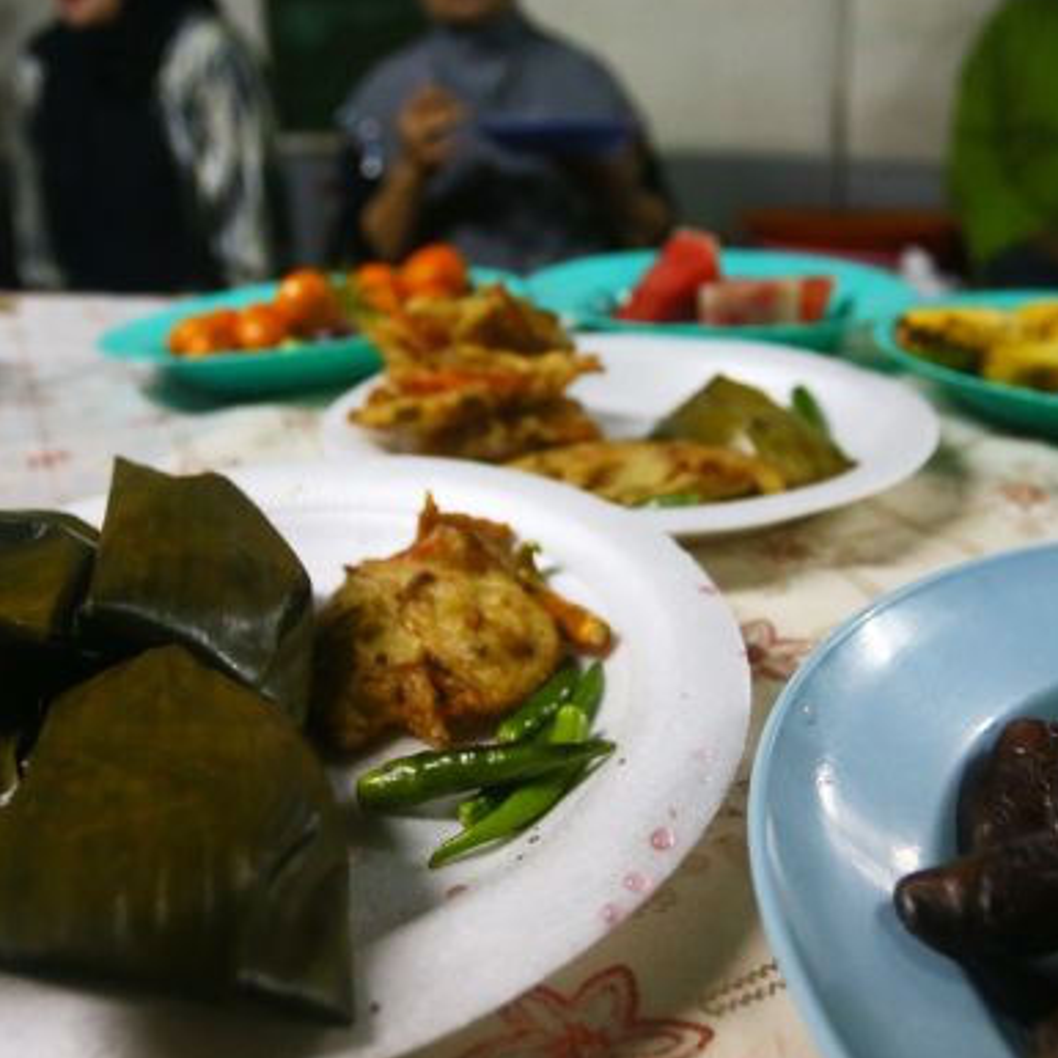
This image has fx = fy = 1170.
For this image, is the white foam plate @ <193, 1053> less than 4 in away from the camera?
no
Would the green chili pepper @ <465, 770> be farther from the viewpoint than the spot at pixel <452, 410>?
no
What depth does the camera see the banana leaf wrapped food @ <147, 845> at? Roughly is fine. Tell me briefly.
Around 8 in.
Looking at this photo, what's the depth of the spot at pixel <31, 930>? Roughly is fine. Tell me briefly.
8 in or so.
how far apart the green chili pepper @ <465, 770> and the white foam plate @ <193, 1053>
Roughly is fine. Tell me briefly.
Estimated: 3 in.
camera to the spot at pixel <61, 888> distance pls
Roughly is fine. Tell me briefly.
The spot at pixel <61, 888> sits about 8 in away.
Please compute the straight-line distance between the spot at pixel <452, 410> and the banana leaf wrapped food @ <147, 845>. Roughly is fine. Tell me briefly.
That's roughly 10 in.
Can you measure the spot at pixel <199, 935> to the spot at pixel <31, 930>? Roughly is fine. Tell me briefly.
It comes to 1 in.
